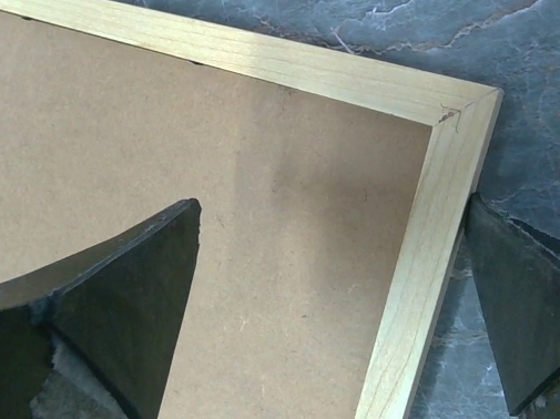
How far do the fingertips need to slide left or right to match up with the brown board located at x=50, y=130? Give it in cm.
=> left by 13.3
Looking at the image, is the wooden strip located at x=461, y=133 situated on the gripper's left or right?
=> right
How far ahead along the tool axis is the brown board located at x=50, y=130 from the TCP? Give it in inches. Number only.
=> 2.7
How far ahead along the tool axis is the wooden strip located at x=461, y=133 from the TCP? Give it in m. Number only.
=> 0.017
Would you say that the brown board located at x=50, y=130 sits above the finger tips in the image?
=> yes
